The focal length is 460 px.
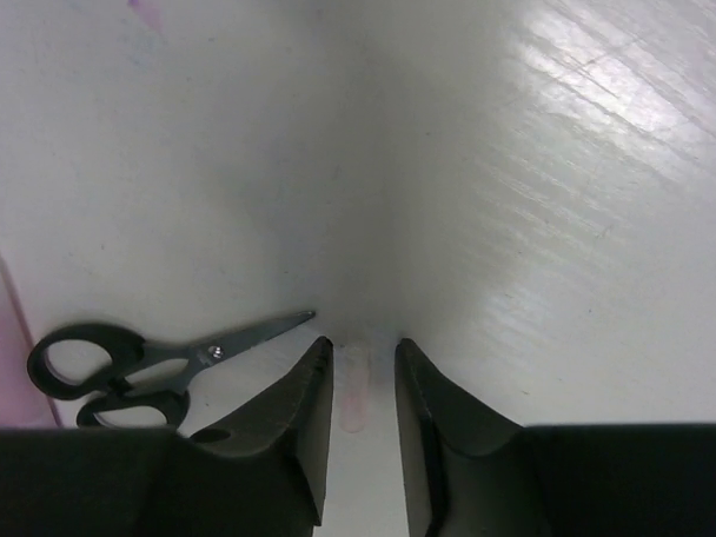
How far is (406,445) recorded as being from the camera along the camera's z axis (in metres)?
0.11

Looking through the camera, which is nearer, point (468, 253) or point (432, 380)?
point (432, 380)

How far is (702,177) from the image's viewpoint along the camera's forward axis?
0.357 ft

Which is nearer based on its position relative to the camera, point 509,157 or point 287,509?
point 287,509

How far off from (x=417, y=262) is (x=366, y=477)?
3.95 inches

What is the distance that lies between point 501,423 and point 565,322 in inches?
2.65

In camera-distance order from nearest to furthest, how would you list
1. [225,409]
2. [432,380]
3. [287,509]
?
[287,509] → [432,380] → [225,409]

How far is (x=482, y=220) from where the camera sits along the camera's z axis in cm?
12.3

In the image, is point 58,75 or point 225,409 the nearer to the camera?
point 58,75

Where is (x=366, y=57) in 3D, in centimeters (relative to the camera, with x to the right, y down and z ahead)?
(0.2, -4.9, 10.9)

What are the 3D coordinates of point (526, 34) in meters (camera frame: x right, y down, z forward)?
(0.037, -0.051, 0.101)

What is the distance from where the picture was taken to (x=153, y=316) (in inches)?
6.26

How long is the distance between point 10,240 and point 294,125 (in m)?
0.11

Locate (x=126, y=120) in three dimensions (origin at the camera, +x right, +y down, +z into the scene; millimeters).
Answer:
(-62, -40, 126)

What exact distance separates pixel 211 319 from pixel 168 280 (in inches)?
0.73

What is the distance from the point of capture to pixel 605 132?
0.11 m

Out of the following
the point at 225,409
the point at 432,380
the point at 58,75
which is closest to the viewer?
the point at 432,380

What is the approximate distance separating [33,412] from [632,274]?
21.9 cm

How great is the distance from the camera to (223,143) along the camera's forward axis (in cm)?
12.5

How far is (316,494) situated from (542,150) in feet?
0.31

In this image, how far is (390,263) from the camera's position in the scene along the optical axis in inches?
5.29

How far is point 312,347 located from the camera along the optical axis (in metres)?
0.13

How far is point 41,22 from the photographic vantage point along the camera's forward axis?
117mm
